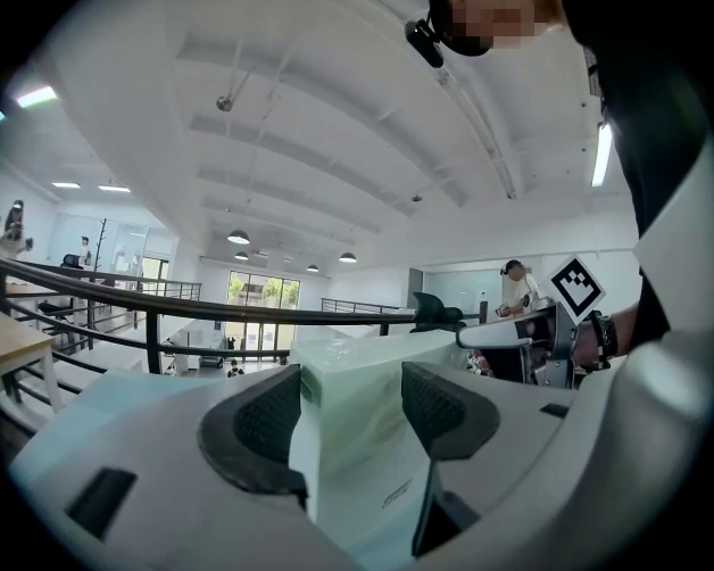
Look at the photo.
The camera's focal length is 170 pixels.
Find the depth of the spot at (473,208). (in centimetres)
348.3 cm.
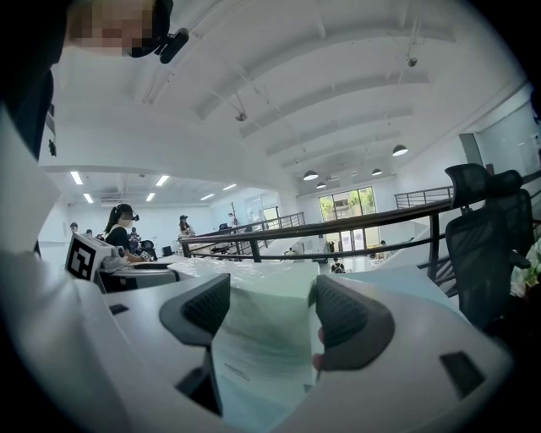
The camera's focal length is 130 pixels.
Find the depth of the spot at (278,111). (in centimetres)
280.9 cm.
